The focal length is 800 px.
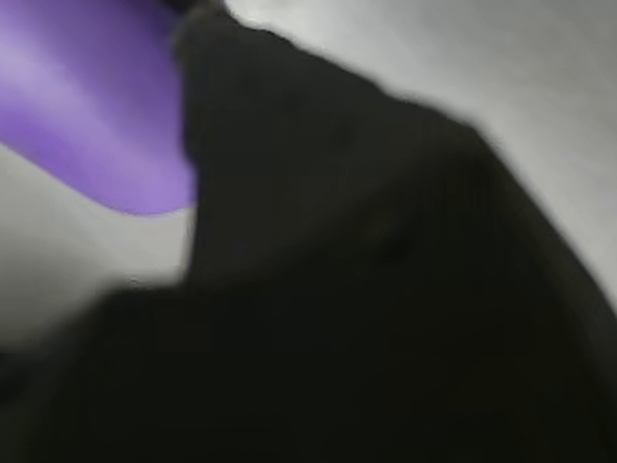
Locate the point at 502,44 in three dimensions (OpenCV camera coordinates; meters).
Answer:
(0.047, -0.044, 0.182)

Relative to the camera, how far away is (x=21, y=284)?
0.713 ft

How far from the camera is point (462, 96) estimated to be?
0.623 ft

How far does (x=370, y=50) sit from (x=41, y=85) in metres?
0.08

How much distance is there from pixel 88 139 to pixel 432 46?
0.271 ft

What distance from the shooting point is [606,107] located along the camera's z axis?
0.19 m

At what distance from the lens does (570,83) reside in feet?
0.62

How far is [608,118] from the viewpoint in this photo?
0.645 feet

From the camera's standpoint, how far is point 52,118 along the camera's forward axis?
149 millimetres

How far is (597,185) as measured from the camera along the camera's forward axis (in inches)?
8.26

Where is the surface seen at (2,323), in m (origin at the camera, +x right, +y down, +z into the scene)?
(-0.092, 0.029, 0.226)

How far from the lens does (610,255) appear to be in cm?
22.7

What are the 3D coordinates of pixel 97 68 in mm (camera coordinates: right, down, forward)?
(-40, -31, 147)

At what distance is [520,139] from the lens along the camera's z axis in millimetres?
199
